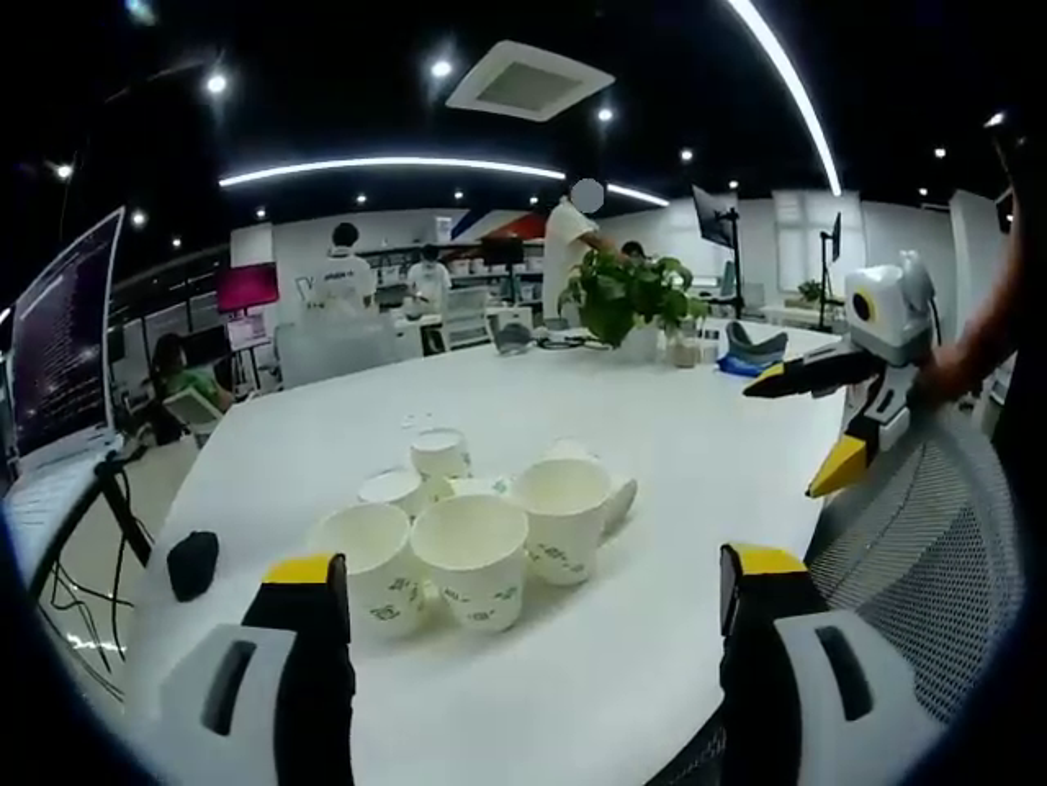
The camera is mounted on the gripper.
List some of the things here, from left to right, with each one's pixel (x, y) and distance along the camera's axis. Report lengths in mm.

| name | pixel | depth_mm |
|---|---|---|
| white paper cup | [385, 591] | 174 |
| white paper cup | [401, 487] | 245 |
| white paper cup | [440, 452] | 304 |
| white paper cup | [471, 547] | 224 |
| black computer monitor | [494, 251] | 4036 |
| white paper cup | [565, 501] | 245 |
| green potted plant | [614, 297] | 791 |
| black computer monitor | [715, 226] | 1851 |
| green potted plant | [810, 290] | 3004 |

